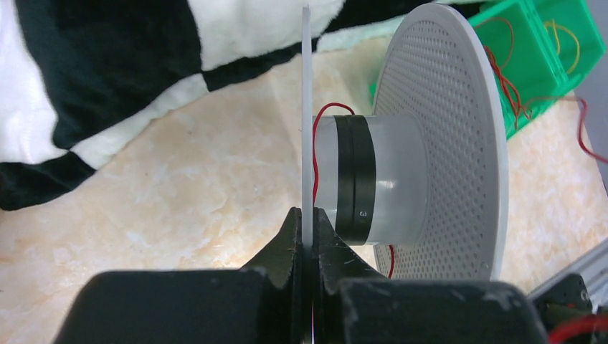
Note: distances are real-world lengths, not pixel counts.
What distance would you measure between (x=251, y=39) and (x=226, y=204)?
0.179 m

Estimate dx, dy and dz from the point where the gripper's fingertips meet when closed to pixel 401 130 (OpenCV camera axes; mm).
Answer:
(52, -43, 25)

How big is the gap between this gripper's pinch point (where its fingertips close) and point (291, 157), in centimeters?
23.6

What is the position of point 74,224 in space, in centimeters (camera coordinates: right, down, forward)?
(-23.4, 5.2, 30.5)

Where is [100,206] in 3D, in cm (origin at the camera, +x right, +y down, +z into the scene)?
(-21.3, 3.5, 31.3)

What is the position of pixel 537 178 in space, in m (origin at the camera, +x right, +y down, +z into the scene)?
(0.383, 0.011, 0.514)

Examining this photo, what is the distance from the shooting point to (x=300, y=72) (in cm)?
39.1

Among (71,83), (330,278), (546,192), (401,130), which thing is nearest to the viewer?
(330,278)

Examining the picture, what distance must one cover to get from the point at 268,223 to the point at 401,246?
0.206m

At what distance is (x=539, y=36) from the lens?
0.422 m

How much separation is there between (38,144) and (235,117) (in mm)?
182

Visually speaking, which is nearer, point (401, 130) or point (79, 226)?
point (401, 130)

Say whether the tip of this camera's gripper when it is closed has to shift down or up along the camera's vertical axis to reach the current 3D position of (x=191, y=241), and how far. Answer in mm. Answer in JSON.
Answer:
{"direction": "down", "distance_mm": 57}

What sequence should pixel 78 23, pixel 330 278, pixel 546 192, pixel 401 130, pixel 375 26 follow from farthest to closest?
pixel 546 192 > pixel 375 26 > pixel 78 23 > pixel 401 130 > pixel 330 278

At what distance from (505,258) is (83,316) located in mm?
570

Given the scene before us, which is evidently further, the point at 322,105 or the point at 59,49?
the point at 322,105

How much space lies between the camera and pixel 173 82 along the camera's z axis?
0.291 metres

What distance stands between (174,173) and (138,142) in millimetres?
49

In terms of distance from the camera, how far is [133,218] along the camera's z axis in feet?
1.056

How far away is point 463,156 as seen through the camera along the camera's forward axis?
123mm

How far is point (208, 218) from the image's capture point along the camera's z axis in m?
0.346

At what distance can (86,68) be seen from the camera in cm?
22.4

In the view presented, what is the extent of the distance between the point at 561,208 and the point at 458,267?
546 mm

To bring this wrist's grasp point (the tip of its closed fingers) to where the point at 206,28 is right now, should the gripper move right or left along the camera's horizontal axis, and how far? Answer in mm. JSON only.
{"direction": "left", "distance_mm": 78}

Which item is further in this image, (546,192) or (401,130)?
(546,192)

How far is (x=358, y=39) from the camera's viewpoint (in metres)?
0.402

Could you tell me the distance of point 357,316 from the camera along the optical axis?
0.034 meters
